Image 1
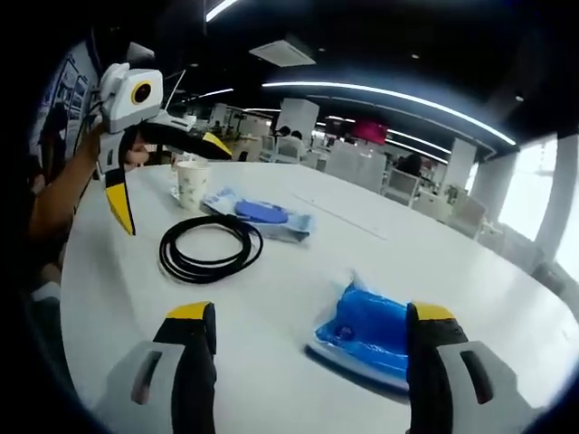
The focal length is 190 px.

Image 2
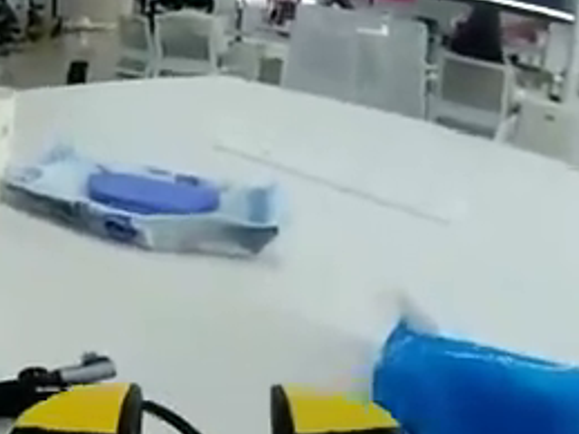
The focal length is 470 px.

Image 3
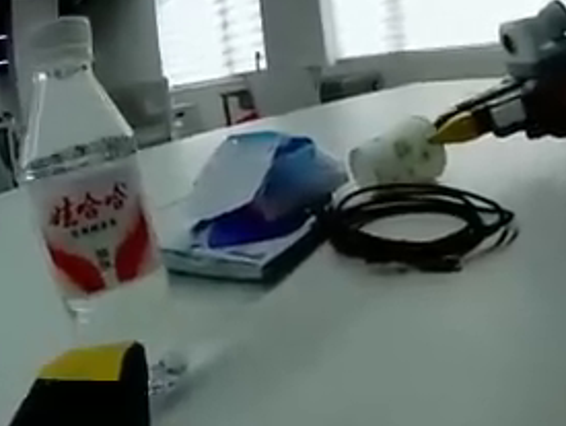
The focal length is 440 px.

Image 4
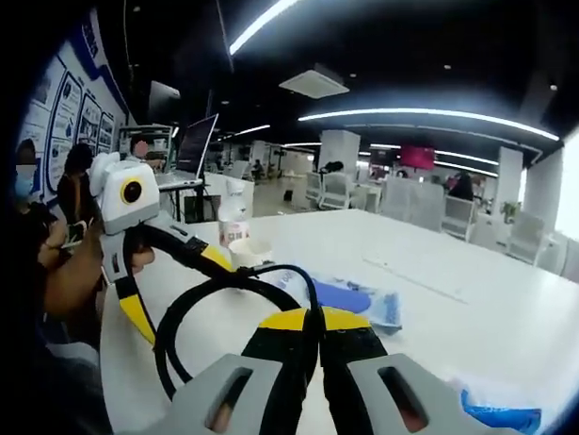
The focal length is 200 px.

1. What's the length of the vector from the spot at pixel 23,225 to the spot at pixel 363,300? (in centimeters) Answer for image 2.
24.0
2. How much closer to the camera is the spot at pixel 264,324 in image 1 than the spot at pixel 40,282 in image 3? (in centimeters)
19.5
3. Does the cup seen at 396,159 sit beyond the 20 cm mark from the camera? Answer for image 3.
yes
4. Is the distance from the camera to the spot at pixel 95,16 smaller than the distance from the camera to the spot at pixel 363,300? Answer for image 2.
no
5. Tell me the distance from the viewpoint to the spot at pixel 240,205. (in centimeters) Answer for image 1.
36.2
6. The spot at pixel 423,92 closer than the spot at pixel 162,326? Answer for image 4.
no
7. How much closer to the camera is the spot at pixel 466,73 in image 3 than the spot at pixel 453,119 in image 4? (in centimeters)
49.1
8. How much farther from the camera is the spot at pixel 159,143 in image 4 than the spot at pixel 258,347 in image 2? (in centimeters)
362.3
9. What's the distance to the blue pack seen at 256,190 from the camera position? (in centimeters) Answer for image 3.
34.5
